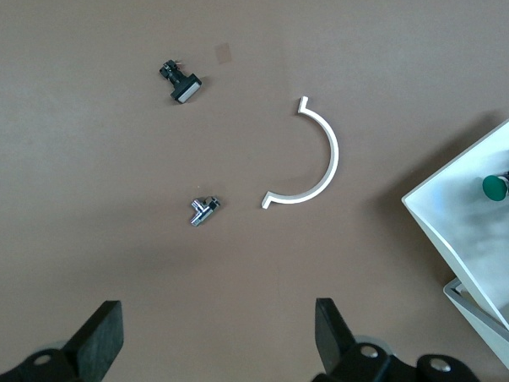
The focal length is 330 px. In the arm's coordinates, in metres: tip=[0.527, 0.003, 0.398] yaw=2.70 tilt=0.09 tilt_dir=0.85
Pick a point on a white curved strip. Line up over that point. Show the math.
White curved strip: at (311, 193)
Going straight down, the gripper lands at: (241, 177)
Offset right in the image ≈ 0.116 m
Offset up in the image ≈ -0.028 m
Image right, in the arm's axes = (cos(yaw), sin(yaw)) = (cos(2.70), sin(2.70)) = (-0.904, 0.427)
Image up, in the arm's axes = (-sin(yaw), cos(yaw)) = (-0.427, -0.904)
Move = offset right · image right + offset up · image up = 0.116 · (-0.904, 0.427) + (-0.028) · (-0.427, -0.904) = (-0.093, 0.075) m
Target = tip + move = (0.527, 0.003) + (-0.093, 0.075) = (0.434, 0.078) m
Length of the move = √((-0.093)² + 0.075²) = 0.119 m
Lined up before the move (within 0.02 m)? 0.119 ≥ 0.02, so no
